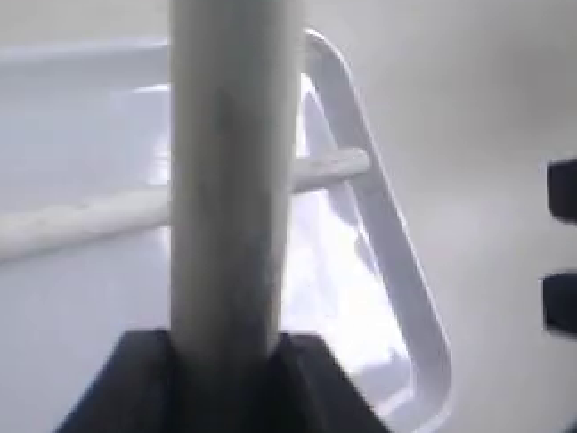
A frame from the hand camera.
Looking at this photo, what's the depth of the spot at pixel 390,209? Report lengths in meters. 0.412 meters.
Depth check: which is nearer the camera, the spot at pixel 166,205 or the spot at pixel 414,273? The spot at pixel 166,205.
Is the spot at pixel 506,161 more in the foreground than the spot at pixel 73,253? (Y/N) N.
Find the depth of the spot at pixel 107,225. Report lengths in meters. 0.304 meters.
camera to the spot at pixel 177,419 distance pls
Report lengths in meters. 0.109 meters.
